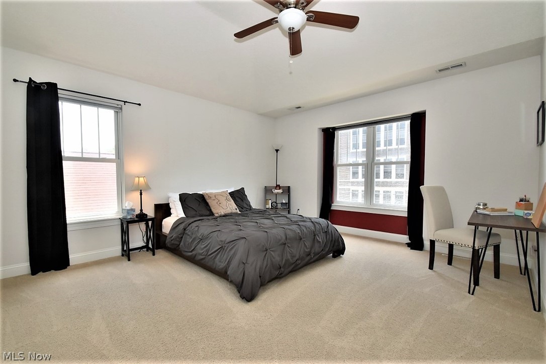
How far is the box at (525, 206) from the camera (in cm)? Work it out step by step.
Edge pixels: (514, 206), (533, 206)
Actual size ≈ 19.4 cm
Size in the image = 533 - 514 = 19 px
Focal length ≈ 230 px
Depth = focal length * actual size / size in the image = 230 * 19.4 / 19 = 234.8 cm
